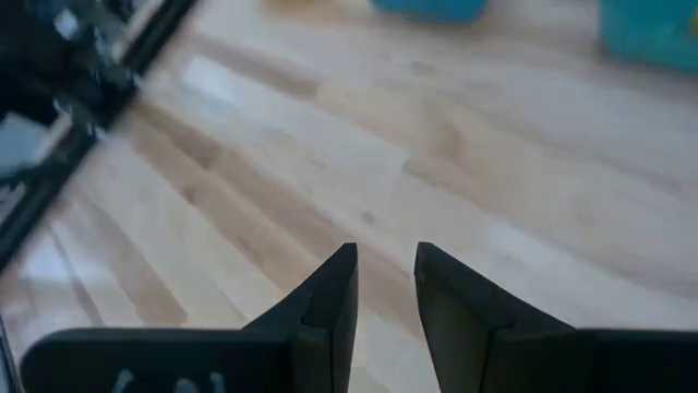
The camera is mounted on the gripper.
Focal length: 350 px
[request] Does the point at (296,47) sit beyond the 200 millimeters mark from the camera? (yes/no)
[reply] yes
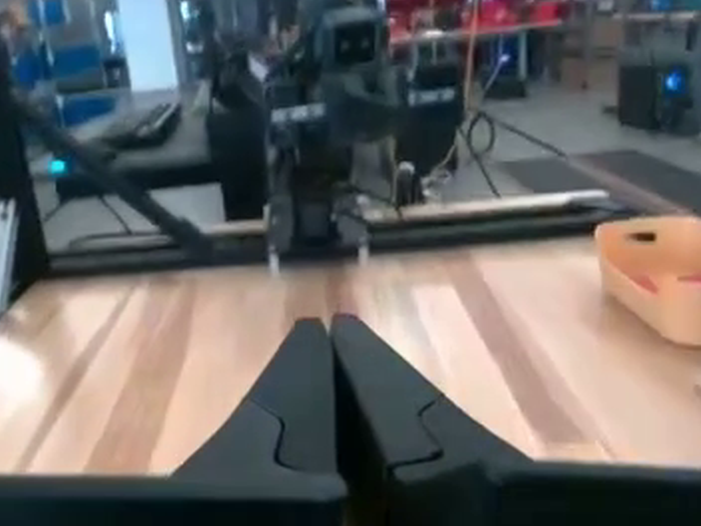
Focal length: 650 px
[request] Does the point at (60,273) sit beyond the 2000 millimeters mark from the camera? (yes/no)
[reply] no
